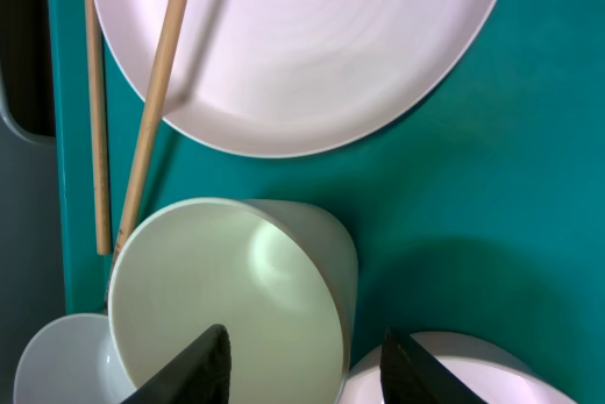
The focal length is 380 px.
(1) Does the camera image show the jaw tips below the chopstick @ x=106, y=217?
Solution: yes
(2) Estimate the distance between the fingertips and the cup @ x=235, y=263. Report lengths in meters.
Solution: 0.091
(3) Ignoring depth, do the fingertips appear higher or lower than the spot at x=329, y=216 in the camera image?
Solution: lower
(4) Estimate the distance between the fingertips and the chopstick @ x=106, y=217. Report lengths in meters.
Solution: 0.170
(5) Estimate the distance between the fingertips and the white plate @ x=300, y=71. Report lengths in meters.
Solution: 0.125
